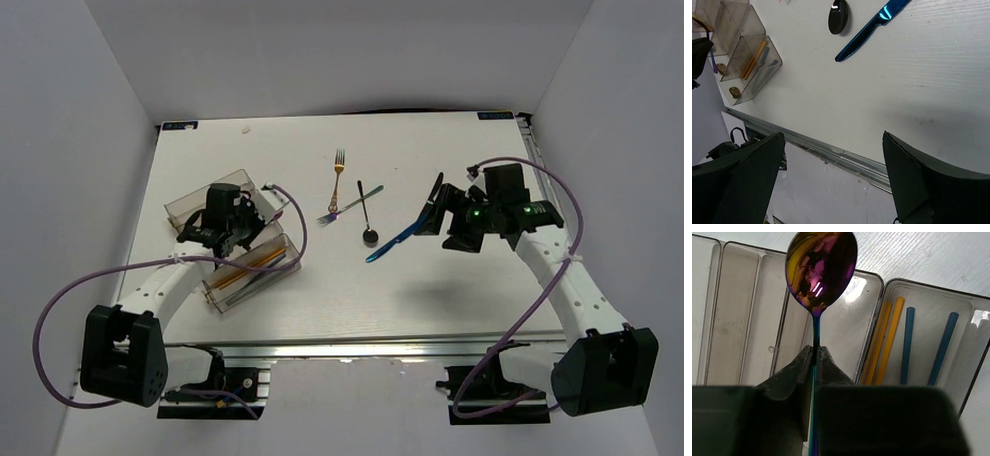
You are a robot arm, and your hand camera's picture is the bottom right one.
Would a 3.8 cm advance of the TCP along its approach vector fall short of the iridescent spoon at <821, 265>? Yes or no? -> no
